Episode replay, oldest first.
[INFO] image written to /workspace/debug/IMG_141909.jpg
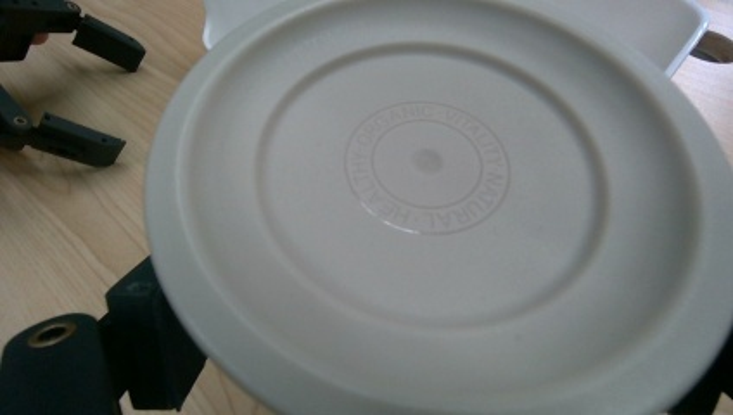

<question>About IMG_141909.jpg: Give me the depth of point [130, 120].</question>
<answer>Roughly 260mm</answer>
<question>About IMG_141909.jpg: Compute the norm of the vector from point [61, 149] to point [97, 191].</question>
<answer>Roughly 29mm</answer>
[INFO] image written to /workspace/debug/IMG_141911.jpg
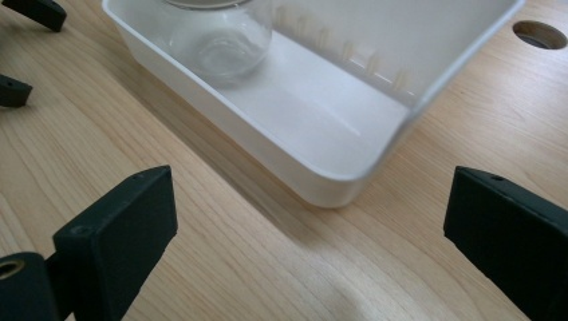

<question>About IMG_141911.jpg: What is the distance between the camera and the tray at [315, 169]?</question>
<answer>Roughly 133mm</answer>
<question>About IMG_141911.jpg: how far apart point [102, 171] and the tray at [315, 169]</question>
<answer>Roughly 142mm</answer>
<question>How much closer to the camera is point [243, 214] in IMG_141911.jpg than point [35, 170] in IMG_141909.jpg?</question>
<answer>61mm</answer>
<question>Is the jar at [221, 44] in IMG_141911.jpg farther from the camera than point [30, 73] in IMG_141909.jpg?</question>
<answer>No</answer>
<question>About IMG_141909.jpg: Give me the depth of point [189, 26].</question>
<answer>Roughly 325mm</answer>
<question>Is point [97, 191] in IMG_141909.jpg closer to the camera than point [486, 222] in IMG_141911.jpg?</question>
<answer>No</answer>
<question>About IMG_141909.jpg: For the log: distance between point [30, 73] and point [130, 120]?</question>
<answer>Roughly 108mm</answer>
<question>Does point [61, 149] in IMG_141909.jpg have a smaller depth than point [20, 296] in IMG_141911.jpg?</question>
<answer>No</answer>
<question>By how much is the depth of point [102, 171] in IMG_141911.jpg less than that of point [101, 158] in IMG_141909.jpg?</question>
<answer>36mm</answer>
